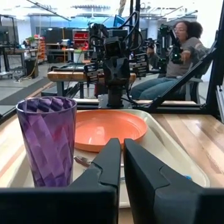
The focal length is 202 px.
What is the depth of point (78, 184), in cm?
6.0
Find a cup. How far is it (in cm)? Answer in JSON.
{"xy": [47, 148], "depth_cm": 28.5}
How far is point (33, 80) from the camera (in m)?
5.243
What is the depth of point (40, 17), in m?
5.229
